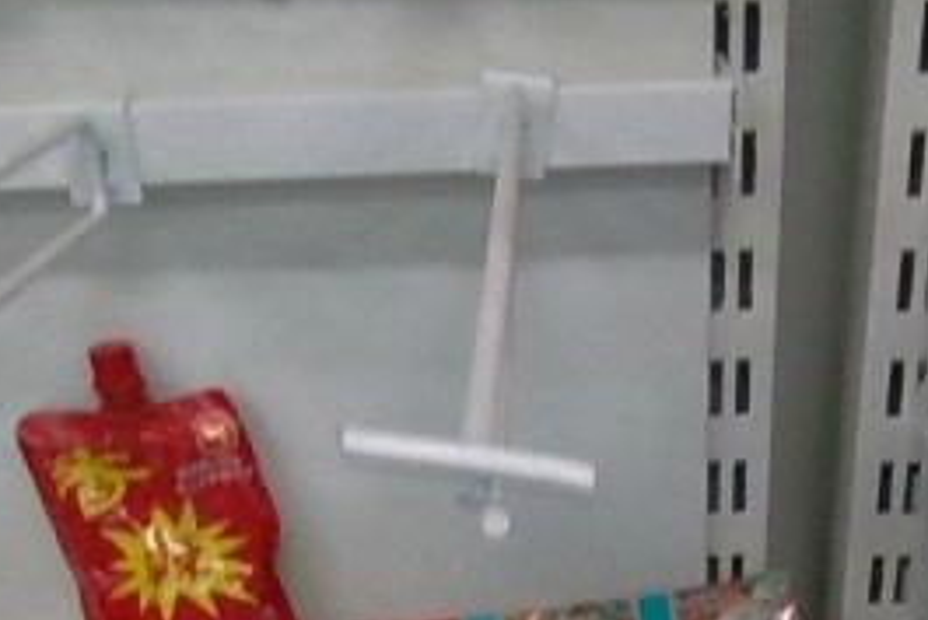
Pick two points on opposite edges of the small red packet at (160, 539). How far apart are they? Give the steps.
Real size ≈ 8.7 cm
Endpoints: (74, 570), (272, 501)
Size in pixels = sqrt((272 - 74)^2 + (570 - 501)^2) = 210 px
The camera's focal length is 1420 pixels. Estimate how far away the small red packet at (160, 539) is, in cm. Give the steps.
Depth = focal length * real size / size in pixels = 1420 * 8.7 / 210 = 58.8 cm
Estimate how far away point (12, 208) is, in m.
0.51
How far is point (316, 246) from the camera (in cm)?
53.9
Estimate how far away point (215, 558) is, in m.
0.59
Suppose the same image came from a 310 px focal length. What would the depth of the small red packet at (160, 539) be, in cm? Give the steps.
Depth = focal length * real size / size in pixels = 310 * 8.7 / 210 = 12.8 cm
